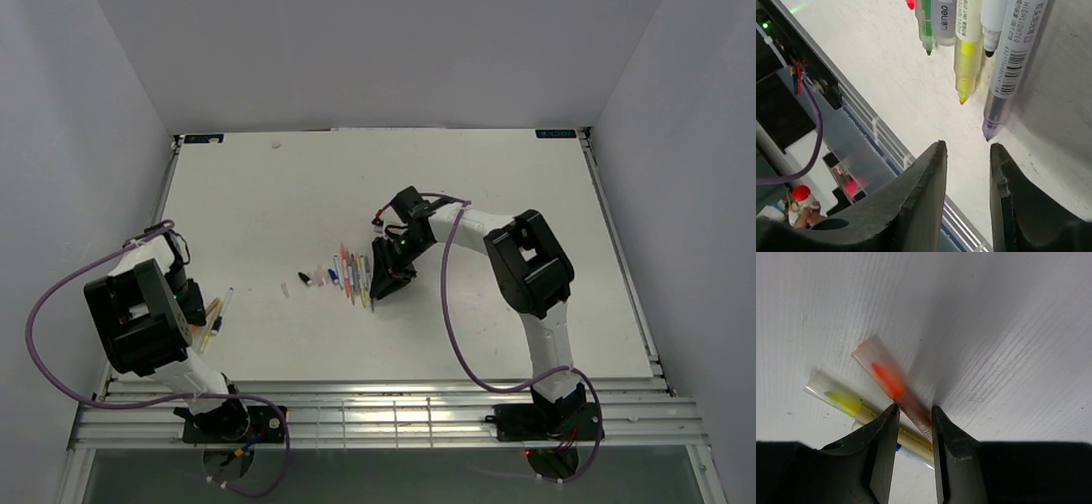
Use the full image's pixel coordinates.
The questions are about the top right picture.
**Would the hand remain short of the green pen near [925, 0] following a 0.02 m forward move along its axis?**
yes

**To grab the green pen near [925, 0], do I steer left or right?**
left

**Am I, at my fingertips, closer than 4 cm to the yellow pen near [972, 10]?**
no

